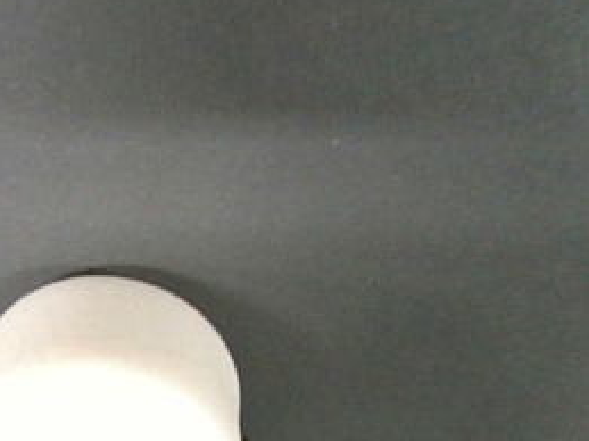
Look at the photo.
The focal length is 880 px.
depth to the surface at (446, 153) (cm): 15.2
direct distance the surface at (535, 153)–the surface at (424, 151) (cm): 1.9
Euclidean distance the surface at (274, 128) to the surface at (446, 153) (cm): 3.0
the surface at (171, 305) depth (cm): 15.0
depth of the surface at (424, 151) (cm): 15.1
depth of the surface at (274, 128) (cm): 14.7
depth reading for the surface at (158, 328) (cm): 14.1
